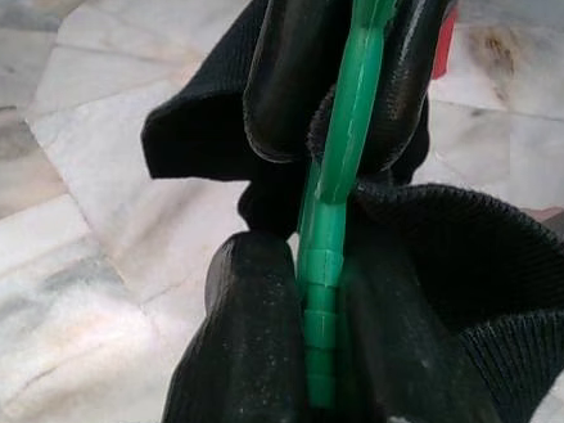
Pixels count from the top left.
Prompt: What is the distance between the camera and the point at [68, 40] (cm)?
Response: The estimated depth of the point at [68, 40] from the camera is 127.2 cm.

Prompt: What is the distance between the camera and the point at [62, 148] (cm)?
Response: The estimated depth of the point at [62, 148] from the camera is 110.6 cm.

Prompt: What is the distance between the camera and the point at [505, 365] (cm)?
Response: The estimated depth of the point at [505, 365] from the camera is 8.3 cm.

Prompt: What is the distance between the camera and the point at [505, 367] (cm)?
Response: The estimated depth of the point at [505, 367] from the camera is 8.3 cm.

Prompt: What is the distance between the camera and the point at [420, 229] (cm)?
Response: The estimated depth of the point at [420, 229] from the camera is 8.3 cm.

